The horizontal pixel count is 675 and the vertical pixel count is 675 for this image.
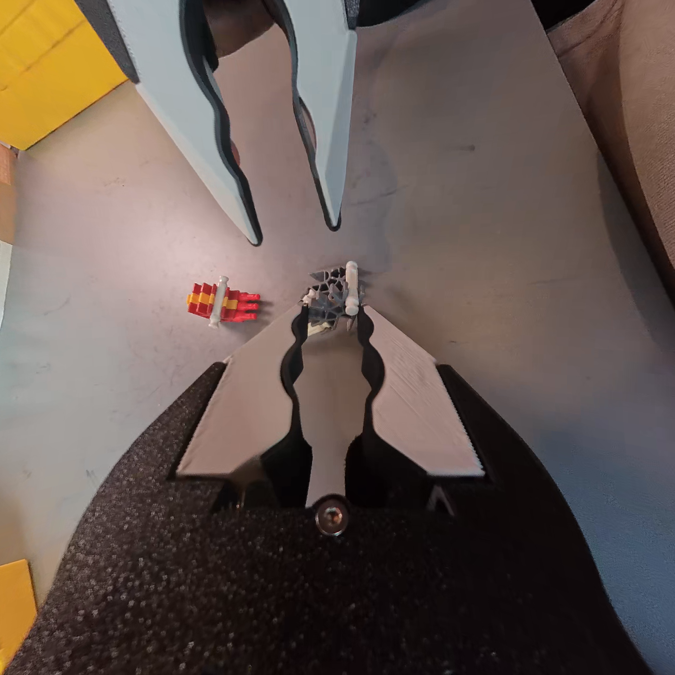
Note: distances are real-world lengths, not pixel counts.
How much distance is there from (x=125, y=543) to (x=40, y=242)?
0.42 meters

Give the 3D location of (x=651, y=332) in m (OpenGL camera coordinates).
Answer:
(0.122, 0.002, -0.109)

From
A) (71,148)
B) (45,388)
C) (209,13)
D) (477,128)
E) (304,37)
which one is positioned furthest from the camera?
(71,148)

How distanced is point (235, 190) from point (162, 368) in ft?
0.48

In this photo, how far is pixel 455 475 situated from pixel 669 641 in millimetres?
108

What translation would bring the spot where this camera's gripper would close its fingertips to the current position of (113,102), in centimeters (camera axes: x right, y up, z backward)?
(-25.8, 25.6, -17.4)

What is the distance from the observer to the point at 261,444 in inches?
2.72

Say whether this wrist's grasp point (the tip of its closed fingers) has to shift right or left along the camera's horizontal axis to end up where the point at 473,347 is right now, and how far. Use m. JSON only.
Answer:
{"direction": "right", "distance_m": 0.063}

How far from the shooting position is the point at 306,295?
165 mm

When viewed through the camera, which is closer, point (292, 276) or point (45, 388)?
point (292, 276)

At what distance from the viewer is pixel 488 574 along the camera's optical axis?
4.5 centimetres

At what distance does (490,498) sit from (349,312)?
8.8 cm

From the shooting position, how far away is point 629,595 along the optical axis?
97 millimetres

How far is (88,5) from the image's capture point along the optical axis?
0.09 metres

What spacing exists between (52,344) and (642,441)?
0.41 metres

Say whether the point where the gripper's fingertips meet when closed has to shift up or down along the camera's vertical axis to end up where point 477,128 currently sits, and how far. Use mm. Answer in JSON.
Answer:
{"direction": "up", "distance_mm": 100}

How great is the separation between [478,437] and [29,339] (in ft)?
1.31

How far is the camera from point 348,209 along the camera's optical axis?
175 mm

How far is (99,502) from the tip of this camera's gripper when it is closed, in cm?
11.7

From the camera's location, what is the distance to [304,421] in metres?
0.15

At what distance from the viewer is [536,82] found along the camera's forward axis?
148 mm

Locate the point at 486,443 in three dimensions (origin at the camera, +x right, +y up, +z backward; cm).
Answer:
(3.7, -2.6, -7.0)

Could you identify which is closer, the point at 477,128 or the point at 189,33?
the point at 189,33

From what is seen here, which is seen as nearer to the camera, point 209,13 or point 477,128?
point 209,13

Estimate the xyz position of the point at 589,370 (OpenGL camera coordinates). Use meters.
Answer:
(0.102, -0.013, -0.114)

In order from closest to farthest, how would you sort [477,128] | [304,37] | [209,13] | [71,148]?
1. [304,37]
2. [209,13]
3. [477,128]
4. [71,148]

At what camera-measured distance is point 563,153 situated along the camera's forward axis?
13.6 cm
